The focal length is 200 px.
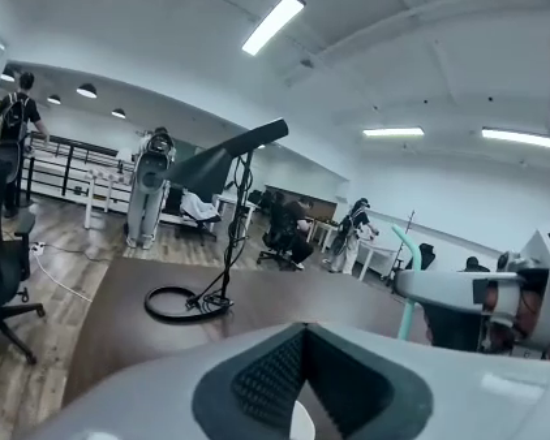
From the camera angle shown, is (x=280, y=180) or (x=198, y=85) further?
(x=280, y=180)

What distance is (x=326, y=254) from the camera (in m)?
4.595

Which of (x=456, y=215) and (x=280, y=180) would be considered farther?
(x=280, y=180)

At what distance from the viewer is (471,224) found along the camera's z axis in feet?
8.287

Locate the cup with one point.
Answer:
[297, 422]

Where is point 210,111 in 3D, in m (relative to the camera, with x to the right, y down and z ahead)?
(-1.217, -1.990, 3.349)

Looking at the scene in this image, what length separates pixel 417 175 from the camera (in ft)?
11.678

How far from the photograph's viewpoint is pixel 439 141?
116.63 inches

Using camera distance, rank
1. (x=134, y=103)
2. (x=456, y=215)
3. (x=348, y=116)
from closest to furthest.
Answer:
(x=456, y=215) → (x=134, y=103) → (x=348, y=116)

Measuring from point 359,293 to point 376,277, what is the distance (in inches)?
137.14

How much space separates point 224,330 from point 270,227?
2537 mm

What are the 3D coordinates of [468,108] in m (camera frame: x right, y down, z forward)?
(2.907, -1.792, 1.949)

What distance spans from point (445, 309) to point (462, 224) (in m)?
4.148

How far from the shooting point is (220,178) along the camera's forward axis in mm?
431

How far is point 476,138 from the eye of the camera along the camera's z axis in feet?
7.602

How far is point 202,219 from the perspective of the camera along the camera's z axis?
2919 millimetres

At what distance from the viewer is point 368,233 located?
3.741 meters

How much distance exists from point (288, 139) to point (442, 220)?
3.594m
